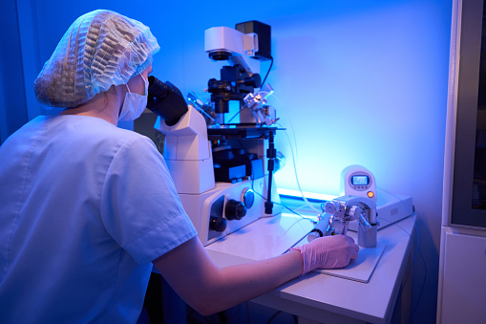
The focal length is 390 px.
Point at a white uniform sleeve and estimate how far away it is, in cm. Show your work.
Position in the image: (143, 203)
Edges: (127, 142), (157, 256)
Size in the image = √((157 - 127)² + (256 - 142)²) = 118 px
Real size ≈ 21.5 cm
Distance from the camera = focal length · real size / size in the image = 390 · 21.5 / 118 = 71.1 cm
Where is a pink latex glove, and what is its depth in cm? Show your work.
Position in the image: (327, 252)
Edges: (302, 257), (358, 247)
Size in the image = √((358 - 302)² + (257 - 247)²) = 57 px
Real size ≈ 13.9 cm
Distance from the camera = focal length · real size / size in the image = 390 · 13.9 / 57 = 95.1 cm
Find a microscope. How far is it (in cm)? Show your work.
Position in the image: (218, 143)
Edges: (218, 239), (227, 29)
Size in the image = √((227 - 218)² + (239 - 29)²) = 210 px
Real size ≈ 68.1 cm
Distance from the camera = focal length · real size / size in the image = 390 · 68.1 / 210 = 126.5 cm
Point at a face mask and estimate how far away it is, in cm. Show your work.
Position in the image: (134, 104)
Edges: (123, 120), (147, 79)
Size in the image = √((147 - 123)² + (120 - 79)²) = 48 px
Real size ≈ 11.4 cm
Distance from the camera = focal length · real size / size in the image = 390 · 11.4 / 48 = 92.6 cm
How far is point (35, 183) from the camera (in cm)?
74.2
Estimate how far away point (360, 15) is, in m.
1.416
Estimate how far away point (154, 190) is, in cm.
71.8
